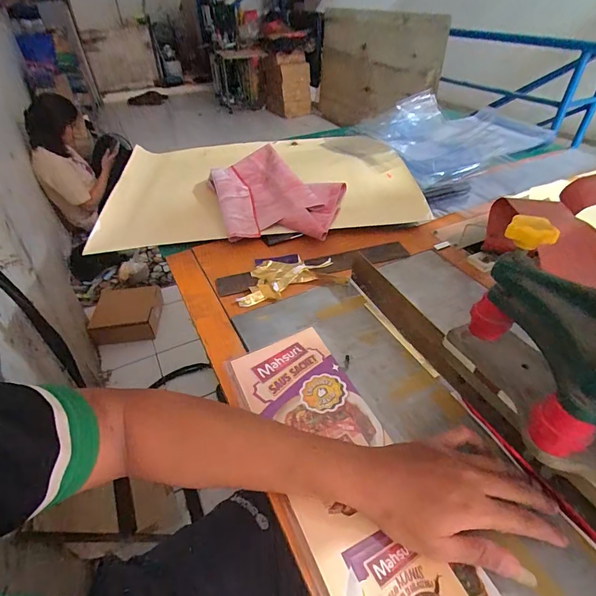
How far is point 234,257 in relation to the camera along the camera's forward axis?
0.710 meters

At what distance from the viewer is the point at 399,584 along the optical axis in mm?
309

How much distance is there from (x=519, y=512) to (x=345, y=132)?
105.9 centimetres

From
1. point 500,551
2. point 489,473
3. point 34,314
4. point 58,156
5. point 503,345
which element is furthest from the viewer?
point 58,156

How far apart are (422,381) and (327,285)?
0.231 metres

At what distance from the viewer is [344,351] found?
1.652 feet

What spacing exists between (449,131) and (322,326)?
2.464 feet

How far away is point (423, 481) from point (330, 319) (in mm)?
280

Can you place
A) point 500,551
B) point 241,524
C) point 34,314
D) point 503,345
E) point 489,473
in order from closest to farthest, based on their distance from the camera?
point 500,551 < point 489,473 < point 503,345 < point 241,524 < point 34,314

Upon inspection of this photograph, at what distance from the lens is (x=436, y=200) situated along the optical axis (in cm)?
83.9

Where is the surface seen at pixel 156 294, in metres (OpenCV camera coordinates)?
(-0.772, -0.020, 2.020)

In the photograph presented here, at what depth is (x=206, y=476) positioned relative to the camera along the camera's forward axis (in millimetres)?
356

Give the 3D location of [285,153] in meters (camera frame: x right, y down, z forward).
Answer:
(-0.036, -0.409, 1.047)

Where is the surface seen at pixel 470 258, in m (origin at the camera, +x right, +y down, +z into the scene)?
(0.306, -0.070, 0.661)

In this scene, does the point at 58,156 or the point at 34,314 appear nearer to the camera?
the point at 34,314

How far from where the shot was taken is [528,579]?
0.293 m

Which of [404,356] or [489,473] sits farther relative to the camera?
[404,356]

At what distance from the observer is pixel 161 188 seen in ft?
3.684

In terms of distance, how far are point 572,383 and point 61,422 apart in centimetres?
39.4

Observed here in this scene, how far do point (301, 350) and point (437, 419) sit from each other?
0.184m

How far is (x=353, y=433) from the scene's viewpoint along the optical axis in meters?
0.410

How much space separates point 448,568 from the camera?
313 millimetres

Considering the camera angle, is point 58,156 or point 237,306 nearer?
point 237,306
